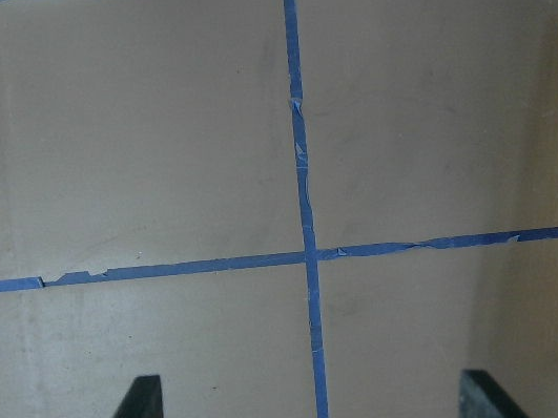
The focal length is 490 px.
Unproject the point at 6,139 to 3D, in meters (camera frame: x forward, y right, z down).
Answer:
(0.400, -0.226, -0.058)

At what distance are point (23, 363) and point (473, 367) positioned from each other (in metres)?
0.396

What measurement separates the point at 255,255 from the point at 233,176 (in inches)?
2.78

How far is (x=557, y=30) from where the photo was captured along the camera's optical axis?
0.412 m

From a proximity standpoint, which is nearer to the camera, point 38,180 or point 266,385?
point 38,180

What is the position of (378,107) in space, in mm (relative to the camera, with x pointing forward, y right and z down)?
(412, 85, -86)

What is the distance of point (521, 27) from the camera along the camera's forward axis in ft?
1.348

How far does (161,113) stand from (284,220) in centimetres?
13.7

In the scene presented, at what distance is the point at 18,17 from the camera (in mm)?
391

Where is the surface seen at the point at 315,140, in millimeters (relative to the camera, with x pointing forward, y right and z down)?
(412, 31, -59)

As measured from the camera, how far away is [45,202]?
407mm

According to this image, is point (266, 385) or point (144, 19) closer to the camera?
point (144, 19)

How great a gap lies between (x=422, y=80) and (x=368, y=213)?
122 mm

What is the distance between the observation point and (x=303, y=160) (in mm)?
413

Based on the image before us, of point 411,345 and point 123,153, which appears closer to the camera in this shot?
point 123,153

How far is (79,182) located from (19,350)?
0.156 metres

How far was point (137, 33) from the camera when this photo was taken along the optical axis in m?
0.397

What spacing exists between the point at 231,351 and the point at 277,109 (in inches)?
8.39

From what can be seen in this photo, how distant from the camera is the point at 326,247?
16.60 inches

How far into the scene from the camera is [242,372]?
429 mm

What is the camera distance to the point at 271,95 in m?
0.407
